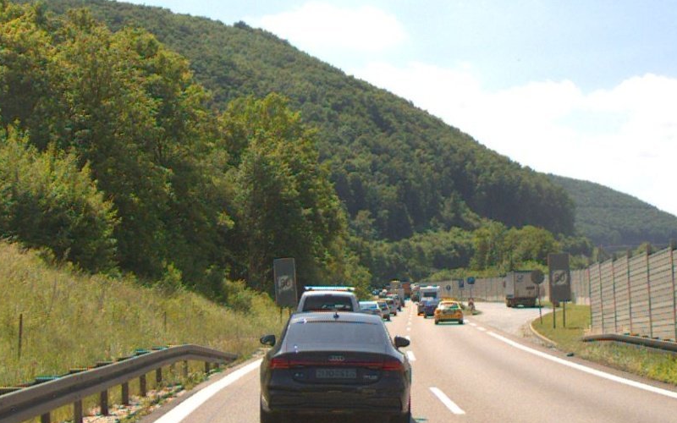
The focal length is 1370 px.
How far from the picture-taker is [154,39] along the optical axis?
7665cm

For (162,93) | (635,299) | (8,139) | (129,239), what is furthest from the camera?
(162,93)

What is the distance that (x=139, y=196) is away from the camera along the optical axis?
63.5 metres

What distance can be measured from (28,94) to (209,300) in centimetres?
1330

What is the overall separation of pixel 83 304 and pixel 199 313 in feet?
72.8

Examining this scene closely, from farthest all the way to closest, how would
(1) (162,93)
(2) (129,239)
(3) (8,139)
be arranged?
(1) (162,93) → (3) (8,139) → (2) (129,239)

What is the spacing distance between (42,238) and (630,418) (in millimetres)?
38726

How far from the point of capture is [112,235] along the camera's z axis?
2440 inches

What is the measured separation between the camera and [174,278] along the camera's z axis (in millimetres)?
66735

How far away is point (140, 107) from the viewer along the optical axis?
67045 millimetres

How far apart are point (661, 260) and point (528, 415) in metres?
22.4

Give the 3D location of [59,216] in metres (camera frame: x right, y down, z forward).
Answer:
(-11.25, 0.17, 54.87)

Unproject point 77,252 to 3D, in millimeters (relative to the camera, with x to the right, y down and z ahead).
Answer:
(-10792, 1600, 56255)

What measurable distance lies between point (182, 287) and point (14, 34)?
1418 cm

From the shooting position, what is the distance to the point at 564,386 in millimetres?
26587

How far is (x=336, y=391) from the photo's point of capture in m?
15.7

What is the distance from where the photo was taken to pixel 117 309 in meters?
39.9

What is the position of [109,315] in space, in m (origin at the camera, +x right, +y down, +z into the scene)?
(-6.95, 2.99, 41.21)

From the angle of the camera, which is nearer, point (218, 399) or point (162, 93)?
point (218, 399)

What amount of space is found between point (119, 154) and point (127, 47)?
42.1ft

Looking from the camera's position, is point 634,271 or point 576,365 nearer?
point 576,365

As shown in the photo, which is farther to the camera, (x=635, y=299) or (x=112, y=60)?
(x=112, y=60)

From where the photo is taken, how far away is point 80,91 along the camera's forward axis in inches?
2679
